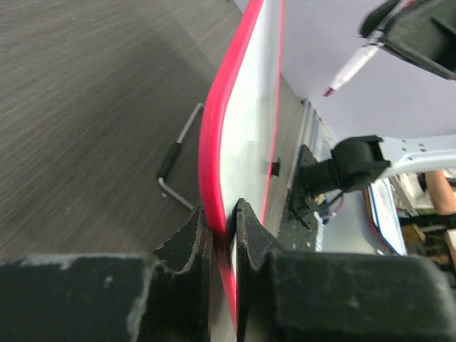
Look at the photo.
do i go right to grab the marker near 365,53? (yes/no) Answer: yes
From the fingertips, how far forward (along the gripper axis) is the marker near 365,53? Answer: 9.4 cm
